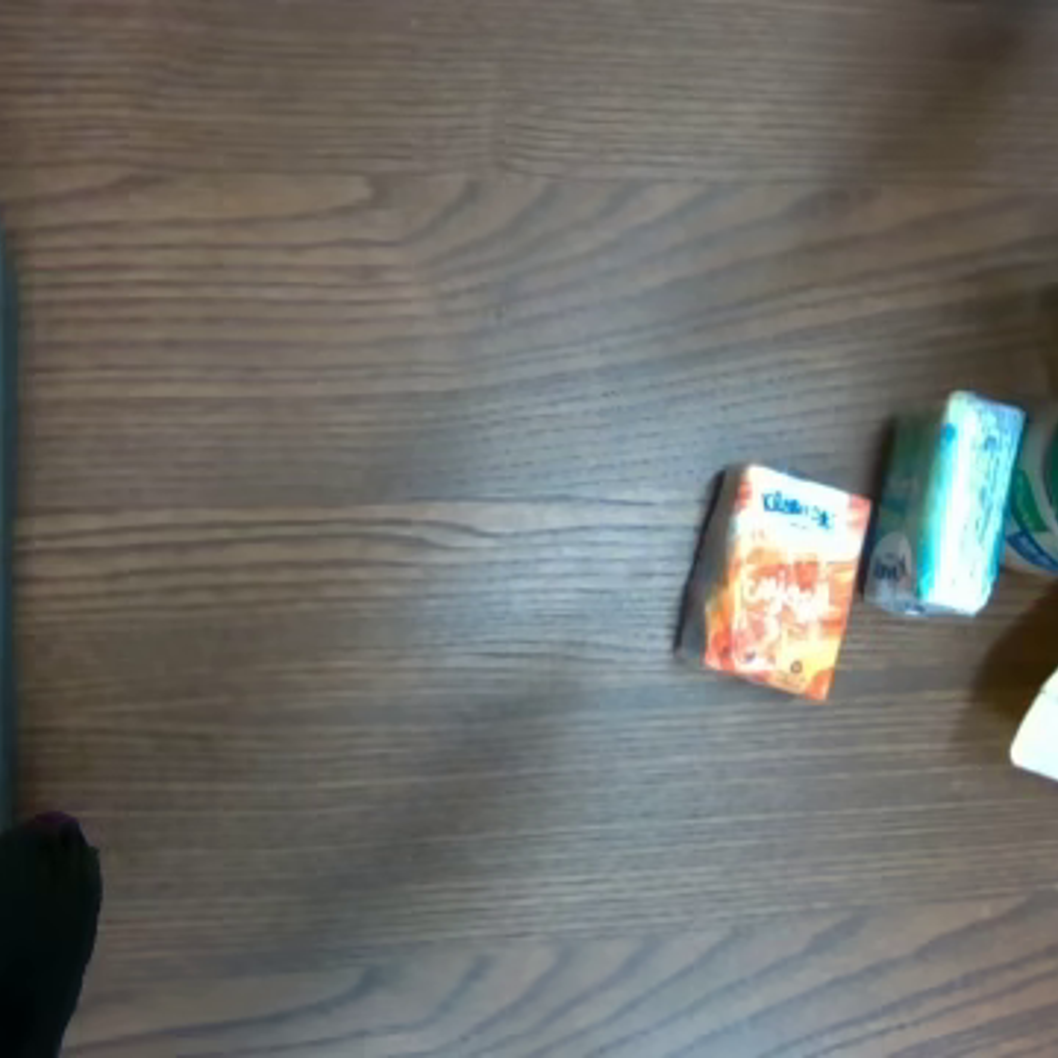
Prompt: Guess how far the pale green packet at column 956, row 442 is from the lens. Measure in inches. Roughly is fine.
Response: 13 inches

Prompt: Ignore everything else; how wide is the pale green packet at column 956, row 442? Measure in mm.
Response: 45 millimetres

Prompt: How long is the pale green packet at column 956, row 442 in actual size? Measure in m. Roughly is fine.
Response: 0.08 metres

